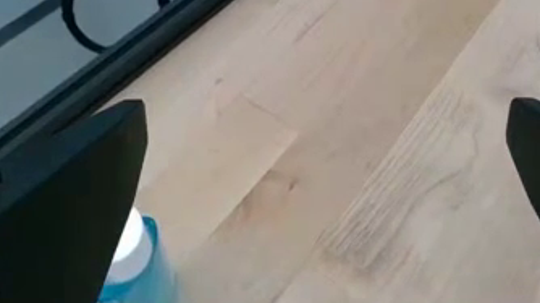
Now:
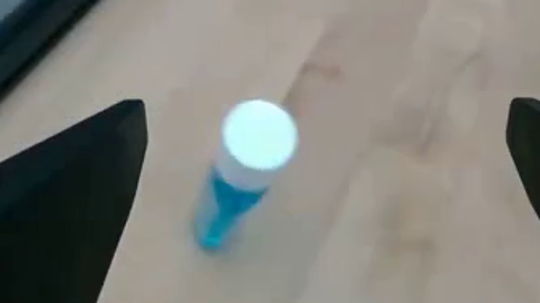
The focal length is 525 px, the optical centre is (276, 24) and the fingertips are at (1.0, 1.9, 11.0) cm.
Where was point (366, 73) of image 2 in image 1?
[326, 187]
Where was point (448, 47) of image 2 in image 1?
[423, 164]
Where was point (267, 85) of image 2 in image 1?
[227, 189]
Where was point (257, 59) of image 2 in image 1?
[225, 163]
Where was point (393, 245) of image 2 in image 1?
out of view
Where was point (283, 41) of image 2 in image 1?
[253, 148]
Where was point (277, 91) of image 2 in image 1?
[235, 196]
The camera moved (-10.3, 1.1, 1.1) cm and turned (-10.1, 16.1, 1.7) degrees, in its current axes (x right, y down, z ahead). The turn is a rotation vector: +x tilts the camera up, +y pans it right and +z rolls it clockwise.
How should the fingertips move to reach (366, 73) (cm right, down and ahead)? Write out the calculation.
In image 1: (326, 187)
Lens distortion: small
Without the rotation = (326, 187) rotated by (10.1, -16.1, -1.7) degrees = (181, 91)
Shift in x = 181 - 366 = -185 px
Pixels from centre = 181 - 276 = -95 px
Depth = (focal length * move right - pixels from centre * move ahead) / shift = (525 * (-10.3) - (-95) * 1.1) / (-185) = (-5407.5 - (-104.5)) / (-185) = -5303 / (-185) = 28.7 cm
Right of the camera = (x - centre x) * depth / focal length = (366 - 276) * 28.7 / 525 = 4.9 cm
Down from the camera = (y - centre y) * depth / focal length = (73 - 24) * 28.7 / 525 = 2.7 cm
Offset = (right, down, depth) - fingertips = (4.9, 2.7, 28.7) - (1.0, 1.9, 11.0) = (3.9, 0.8, 17.7) cm
Between the fingers? no
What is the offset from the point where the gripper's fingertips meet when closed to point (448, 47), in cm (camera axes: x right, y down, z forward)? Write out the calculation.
In image 1: (423, 164)
Lens distortion: small
Without the rotation = (423, 164) rotated by (10.1, -16.1, -1.7) degrees = (272, 63)
Shift in x = 272 - 448 = -176 px
Pixels from centre = 272 - 276 = -4 px
Depth = (focal length * move right - pixels from centre * move ahead) / shift = (525 * (-10.3) - (-4) * 1.1) / (-176) = (-5407.5 - (-4.4)) / (-176) = -5403.1 / (-176) = 30.7 cm
Right of the camera = (x - centre x) * depth / focal length = (448 - 276) * 30.7 / 525 = 10.1 cm
Down from the camera = (y - centre y) * depth / focal length = (47 - 24) * 30.7 / 525 = 1.3 cm
Offset = (right, down, depth) - fingertips = (10.1, 1.3, 30.7) - (1.0, 1.9, 11.0) = (9.1, -0.6, 19.7) cm
Between the fingers? no
